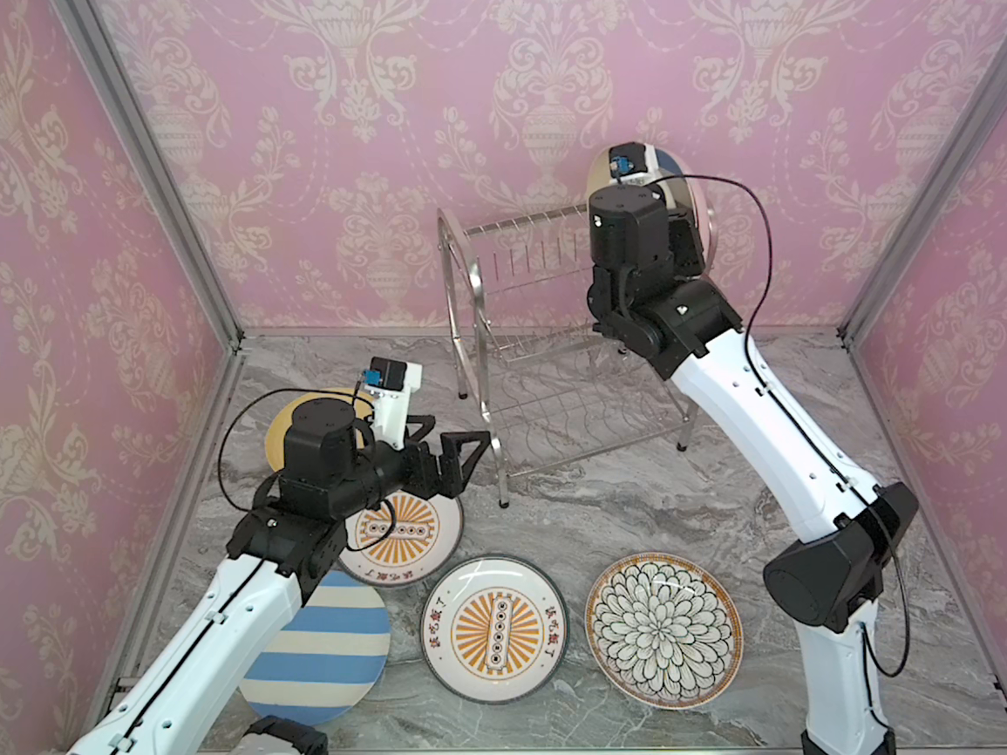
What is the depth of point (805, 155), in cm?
99.4
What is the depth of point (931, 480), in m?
1.05
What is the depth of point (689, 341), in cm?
54.6
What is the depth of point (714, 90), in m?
0.92
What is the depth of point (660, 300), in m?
0.57
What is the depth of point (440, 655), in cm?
84.6
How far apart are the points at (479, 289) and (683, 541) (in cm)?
49.3
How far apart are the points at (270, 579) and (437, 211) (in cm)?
69.6
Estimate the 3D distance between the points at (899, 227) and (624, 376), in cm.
51.6
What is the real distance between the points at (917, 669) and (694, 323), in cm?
62.8
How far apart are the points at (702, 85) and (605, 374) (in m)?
0.49
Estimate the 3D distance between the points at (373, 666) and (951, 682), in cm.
74.8
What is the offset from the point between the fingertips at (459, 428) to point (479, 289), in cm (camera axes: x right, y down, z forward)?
2.5, -16.3, -0.5
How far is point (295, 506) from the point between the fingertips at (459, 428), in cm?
22.3
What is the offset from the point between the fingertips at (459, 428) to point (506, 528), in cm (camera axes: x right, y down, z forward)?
5.5, 16.3, 21.5
